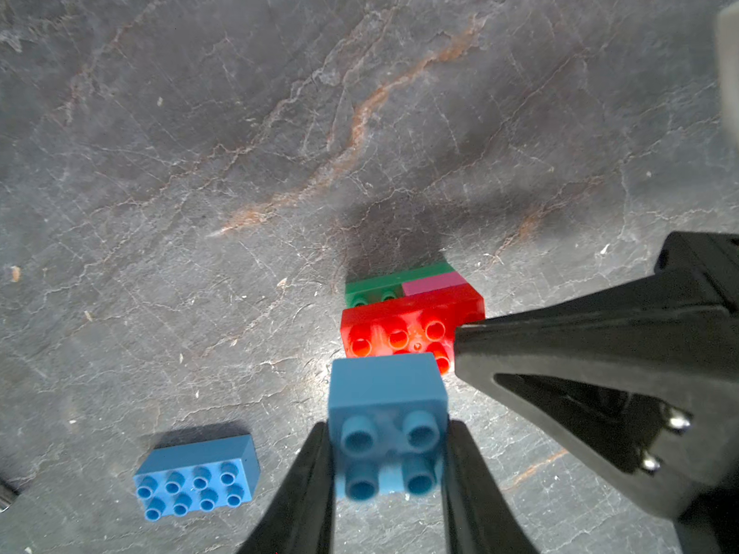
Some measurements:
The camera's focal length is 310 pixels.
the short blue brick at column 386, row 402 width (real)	3.2 centimetres
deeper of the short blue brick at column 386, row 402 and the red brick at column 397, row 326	the red brick
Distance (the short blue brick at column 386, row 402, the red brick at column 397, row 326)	5.6 centimetres
